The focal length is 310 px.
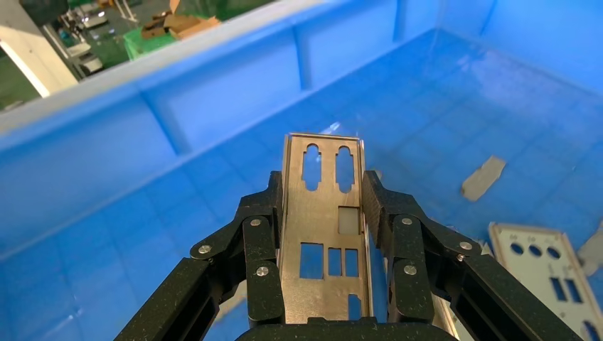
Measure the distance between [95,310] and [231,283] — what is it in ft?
0.405

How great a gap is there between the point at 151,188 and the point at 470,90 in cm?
28.6

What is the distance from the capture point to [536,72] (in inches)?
11.48

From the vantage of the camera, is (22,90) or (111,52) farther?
(111,52)

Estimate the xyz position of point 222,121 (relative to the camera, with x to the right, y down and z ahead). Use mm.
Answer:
(-64, -43, 248)

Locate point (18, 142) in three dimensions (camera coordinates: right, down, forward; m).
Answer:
(-0.158, -0.018, 0.170)

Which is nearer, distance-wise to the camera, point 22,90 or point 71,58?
point 22,90

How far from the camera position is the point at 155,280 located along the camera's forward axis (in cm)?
18.8

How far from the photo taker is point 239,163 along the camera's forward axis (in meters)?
0.243

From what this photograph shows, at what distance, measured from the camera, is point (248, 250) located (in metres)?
0.102

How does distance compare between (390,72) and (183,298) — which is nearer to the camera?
(183,298)

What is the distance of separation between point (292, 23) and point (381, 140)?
0.375ft

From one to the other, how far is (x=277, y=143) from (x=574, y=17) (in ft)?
0.863

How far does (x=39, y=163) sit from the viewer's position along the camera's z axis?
7.22 inches

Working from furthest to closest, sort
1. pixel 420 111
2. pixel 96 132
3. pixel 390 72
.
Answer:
1. pixel 390 72
2. pixel 420 111
3. pixel 96 132

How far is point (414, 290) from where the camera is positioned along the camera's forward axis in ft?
0.275

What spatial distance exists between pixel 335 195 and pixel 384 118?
129mm

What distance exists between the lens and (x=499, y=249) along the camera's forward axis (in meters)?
0.187

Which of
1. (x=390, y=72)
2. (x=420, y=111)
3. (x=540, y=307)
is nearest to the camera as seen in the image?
(x=540, y=307)

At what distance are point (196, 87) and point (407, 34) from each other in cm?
23.3

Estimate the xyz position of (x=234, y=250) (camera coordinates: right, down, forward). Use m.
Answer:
(-0.025, 0.028, 0.112)

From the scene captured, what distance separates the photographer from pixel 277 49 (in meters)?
0.241

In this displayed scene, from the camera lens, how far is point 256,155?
0.812 feet
